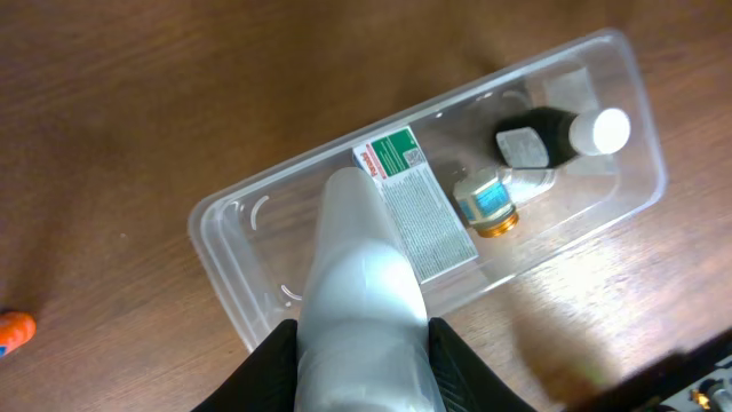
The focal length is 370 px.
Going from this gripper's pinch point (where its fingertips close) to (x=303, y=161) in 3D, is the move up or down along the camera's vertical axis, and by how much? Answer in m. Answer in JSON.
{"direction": "up", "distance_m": 0.061}

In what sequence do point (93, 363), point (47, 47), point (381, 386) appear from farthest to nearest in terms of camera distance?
point (93, 363), point (47, 47), point (381, 386)

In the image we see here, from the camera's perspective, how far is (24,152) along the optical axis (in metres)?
0.289

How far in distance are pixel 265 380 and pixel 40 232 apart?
335 mm

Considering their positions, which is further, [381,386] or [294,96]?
[294,96]

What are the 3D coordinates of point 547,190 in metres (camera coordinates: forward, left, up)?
(0.367, -0.179, 0.016)

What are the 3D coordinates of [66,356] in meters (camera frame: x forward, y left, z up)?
(0.305, 0.250, -0.124)

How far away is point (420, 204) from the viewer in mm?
289

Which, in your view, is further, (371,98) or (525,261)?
(525,261)

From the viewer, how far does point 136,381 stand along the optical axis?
31.6cm

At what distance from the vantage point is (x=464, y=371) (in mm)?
66

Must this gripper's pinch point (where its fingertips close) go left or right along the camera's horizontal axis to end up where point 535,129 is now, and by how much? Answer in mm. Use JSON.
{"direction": "right", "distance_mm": 130}

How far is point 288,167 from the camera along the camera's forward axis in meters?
0.226

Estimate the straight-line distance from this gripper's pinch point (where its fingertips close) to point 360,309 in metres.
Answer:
0.019

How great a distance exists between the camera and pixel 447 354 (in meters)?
0.073

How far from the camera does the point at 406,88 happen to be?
1.099 ft

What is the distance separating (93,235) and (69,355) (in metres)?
0.103

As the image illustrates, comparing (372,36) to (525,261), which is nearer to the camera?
(372,36)

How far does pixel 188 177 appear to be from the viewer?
1.013ft

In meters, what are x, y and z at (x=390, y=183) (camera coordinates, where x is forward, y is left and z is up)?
(0.292, -0.018, 0.018)

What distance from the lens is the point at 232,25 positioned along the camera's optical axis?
30.6cm

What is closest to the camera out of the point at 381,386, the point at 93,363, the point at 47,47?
the point at 381,386

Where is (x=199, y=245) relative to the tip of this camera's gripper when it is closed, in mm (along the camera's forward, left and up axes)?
(132, 102, 10)

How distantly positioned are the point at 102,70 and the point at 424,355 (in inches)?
13.35

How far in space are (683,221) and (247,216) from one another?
0.454 m

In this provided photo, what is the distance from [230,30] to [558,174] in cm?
33.1

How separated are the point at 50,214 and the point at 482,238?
371mm
